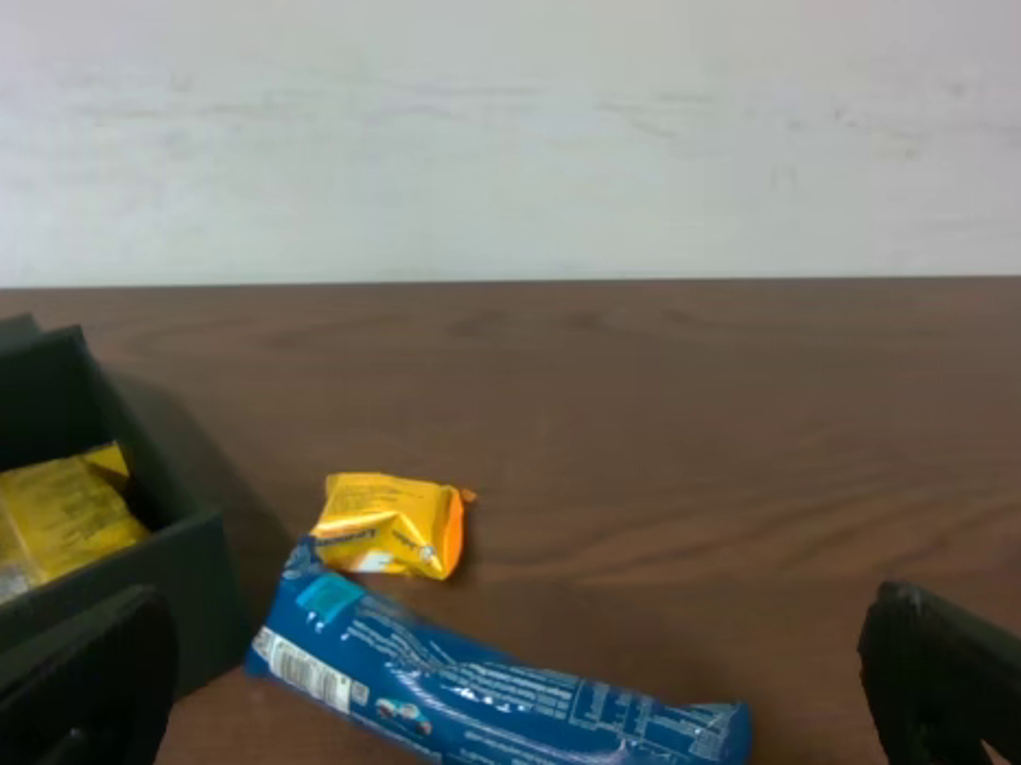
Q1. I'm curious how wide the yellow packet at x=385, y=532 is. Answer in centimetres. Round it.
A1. Roughly 4 cm.

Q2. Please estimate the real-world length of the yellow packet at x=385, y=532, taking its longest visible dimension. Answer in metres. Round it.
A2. Best guess, 0.06 m.

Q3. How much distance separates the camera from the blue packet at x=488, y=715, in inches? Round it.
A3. 9 in or so.

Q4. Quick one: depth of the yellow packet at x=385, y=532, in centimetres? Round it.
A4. Its depth is about 31 cm.

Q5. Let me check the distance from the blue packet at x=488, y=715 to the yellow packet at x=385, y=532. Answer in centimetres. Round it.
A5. My estimate is 11 cm.

